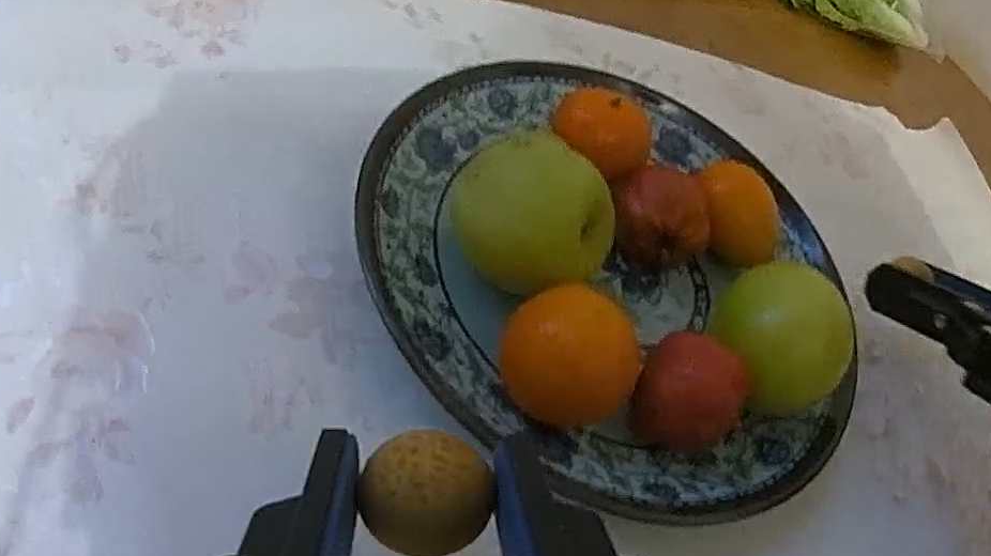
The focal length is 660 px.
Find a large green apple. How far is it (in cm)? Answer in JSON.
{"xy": [532, 211], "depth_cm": 16.2}
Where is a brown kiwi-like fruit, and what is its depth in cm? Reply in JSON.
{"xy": [425, 490], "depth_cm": 10.7}
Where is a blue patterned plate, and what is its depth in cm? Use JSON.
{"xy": [443, 317], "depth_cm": 17.7}
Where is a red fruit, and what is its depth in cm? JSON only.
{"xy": [687, 403], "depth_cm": 15.1}
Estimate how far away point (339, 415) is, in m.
0.162
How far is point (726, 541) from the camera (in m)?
0.161
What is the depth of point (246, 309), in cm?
17.4
